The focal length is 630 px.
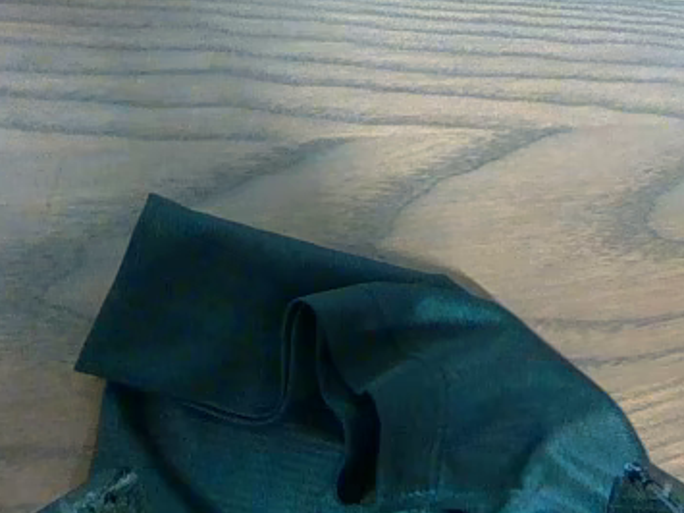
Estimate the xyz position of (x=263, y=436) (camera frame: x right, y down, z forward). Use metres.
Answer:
(-0.020, 0.047, 0.162)

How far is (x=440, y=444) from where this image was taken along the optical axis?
0.488 feet

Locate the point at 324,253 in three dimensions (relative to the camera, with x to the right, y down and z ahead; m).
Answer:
(-0.004, -0.001, 0.174)

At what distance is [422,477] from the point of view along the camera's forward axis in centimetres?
14.3

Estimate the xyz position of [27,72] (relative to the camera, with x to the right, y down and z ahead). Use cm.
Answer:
(-8.7, -5.1, 18.1)

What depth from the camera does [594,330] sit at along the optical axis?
0.674ft

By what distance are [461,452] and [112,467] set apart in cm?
8.4

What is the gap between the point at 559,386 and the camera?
0.554 feet

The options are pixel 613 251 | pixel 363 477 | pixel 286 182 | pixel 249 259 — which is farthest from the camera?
pixel 613 251

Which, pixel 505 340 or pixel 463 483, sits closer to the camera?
pixel 463 483

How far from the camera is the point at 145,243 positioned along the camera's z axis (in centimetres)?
16.1

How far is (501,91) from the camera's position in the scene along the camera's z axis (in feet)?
0.754

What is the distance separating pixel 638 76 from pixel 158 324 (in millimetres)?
215

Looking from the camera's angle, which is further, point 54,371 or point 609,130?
point 609,130

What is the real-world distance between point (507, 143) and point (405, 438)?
12.2 centimetres

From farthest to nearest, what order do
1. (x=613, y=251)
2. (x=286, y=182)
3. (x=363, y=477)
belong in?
1. (x=613, y=251)
2. (x=286, y=182)
3. (x=363, y=477)

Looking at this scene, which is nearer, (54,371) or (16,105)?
(54,371)

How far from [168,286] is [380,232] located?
0.067 meters

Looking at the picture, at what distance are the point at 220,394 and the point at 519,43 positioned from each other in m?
0.174

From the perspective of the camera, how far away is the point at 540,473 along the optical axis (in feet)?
0.520

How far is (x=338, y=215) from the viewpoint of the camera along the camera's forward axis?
0.193 m

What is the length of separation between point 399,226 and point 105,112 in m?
0.092

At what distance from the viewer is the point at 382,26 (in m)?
0.223
